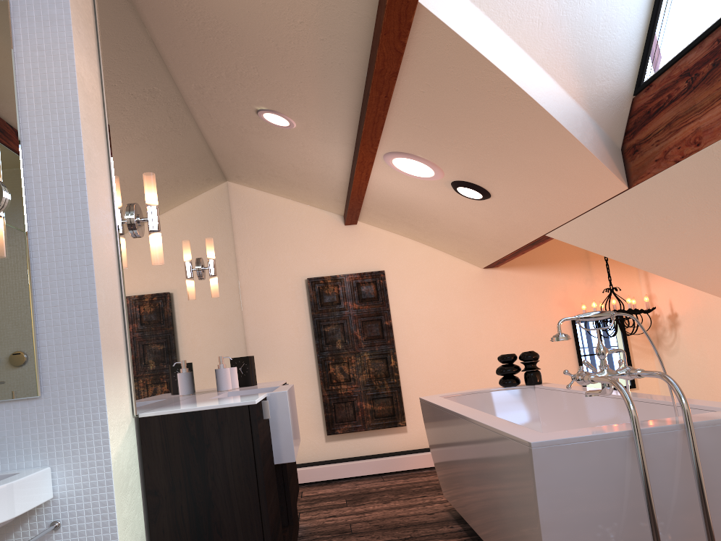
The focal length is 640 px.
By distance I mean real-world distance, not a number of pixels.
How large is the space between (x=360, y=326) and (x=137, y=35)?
9.94 ft

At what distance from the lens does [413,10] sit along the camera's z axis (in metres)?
2.14

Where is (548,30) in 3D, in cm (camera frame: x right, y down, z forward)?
(72, -92, 250)

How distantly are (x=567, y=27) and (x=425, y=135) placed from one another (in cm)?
87

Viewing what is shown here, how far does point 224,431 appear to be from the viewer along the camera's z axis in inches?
78.9

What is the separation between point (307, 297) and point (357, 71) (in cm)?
278

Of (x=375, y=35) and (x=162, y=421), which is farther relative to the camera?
(x=375, y=35)

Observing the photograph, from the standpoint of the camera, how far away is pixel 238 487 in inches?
78.3

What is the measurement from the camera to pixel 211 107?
3.76 meters

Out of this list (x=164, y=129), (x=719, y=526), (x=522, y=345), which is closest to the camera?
(x=719, y=526)

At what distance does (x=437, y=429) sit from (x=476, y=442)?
2.92 ft

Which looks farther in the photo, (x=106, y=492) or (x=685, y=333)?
(x=685, y=333)

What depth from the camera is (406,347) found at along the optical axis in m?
5.29

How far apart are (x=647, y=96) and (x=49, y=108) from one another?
7.35ft

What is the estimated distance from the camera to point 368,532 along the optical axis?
3.43m

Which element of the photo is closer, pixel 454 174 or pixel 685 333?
pixel 454 174

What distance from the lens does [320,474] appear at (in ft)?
16.0

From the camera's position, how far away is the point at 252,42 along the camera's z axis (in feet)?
9.22

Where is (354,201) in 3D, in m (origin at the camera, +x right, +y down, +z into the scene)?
(-0.04, -0.49, 4.61)

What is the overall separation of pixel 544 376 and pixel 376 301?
1.55 meters

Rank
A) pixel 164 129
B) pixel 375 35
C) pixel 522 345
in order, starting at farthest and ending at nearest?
pixel 522 345 > pixel 164 129 > pixel 375 35

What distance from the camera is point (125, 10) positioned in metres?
2.61

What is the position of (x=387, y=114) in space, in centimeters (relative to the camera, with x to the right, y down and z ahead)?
(13, -74, 310)
